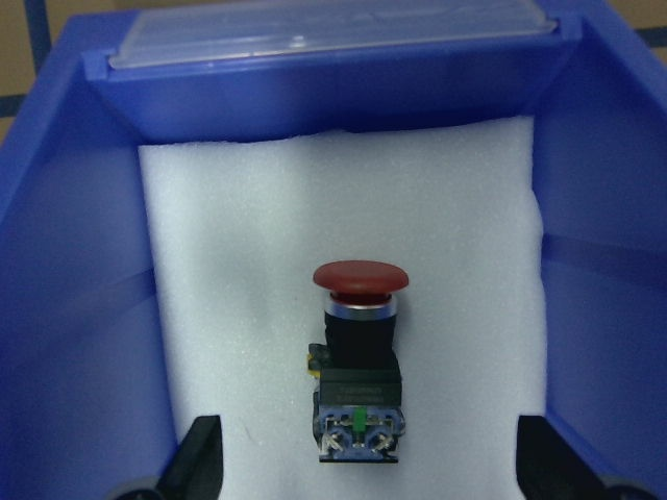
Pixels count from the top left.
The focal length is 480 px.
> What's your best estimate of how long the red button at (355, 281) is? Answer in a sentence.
The overall length of the red button at (355, 281) works out to 3.6 cm.
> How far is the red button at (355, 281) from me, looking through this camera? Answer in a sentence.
Along the camera's viewing axis, the red button at (355, 281) is 18.3 cm out.
